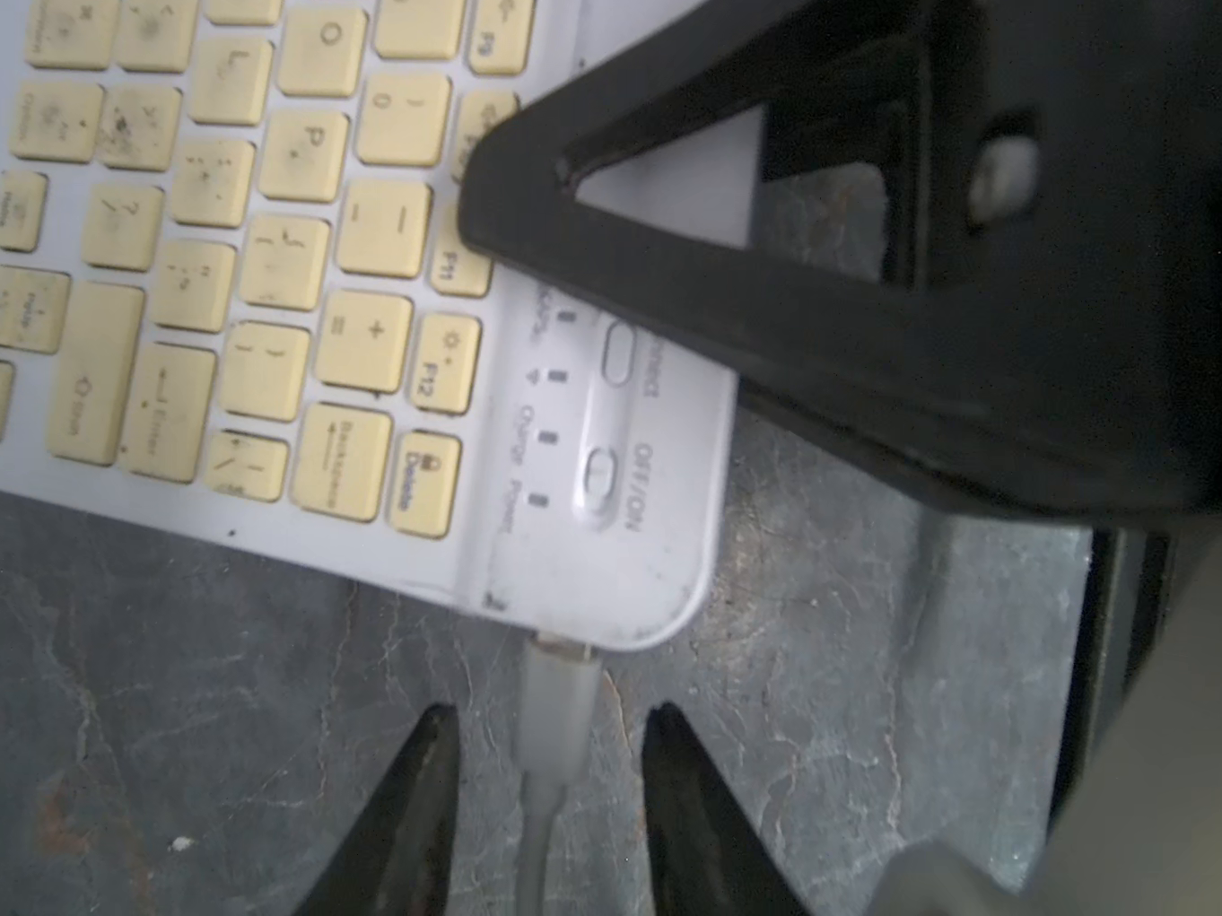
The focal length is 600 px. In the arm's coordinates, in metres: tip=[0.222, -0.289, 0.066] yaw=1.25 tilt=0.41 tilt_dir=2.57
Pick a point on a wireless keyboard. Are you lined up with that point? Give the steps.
Wireless keyboard: at (222, 349)
Spot straight below the gripper: (530, 578)
Error right in the image ≈ -0.051 m
Error up in the image ≈ 0.057 m
Image right, in the arm's axes = (cos(yaw), sin(yaw)) = (cos(1.25), sin(1.25)) = (0.315, 0.949)
Image up, in the arm's axes = (-sin(yaw), cos(yaw)) = (-0.949, 0.315)
Move = error right × image right + error up × image up = -0.051 × (0.315, 0.949) + 0.057 × (-0.949, 0.315) = (-0.070, -0.030) m
New position = tip + move = (0.222, -0.289) + (-0.070, -0.030) = (0.152, -0.319) m
Length of the move = √((-0.070)² + (-0.030)²) = 0.076 m
Lined up (within 0.02 m)? 0.076 ≥ 0.02, so no
